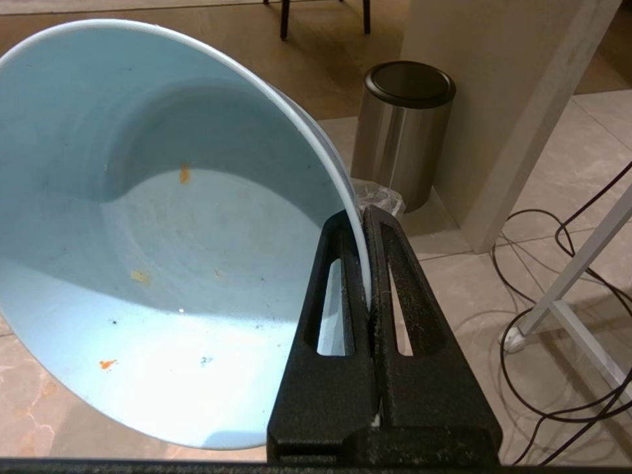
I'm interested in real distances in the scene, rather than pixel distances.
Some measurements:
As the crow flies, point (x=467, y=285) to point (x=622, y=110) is 1088 mm.
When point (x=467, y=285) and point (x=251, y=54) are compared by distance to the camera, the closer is point (x=467, y=285).
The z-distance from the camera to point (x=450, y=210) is 1086 mm.
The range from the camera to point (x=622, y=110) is 1484 mm.
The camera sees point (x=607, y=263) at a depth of 1004 mm.
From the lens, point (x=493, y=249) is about 1017 mm away.
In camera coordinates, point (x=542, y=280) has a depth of 962 mm.
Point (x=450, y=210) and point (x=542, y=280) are 272 mm apart.
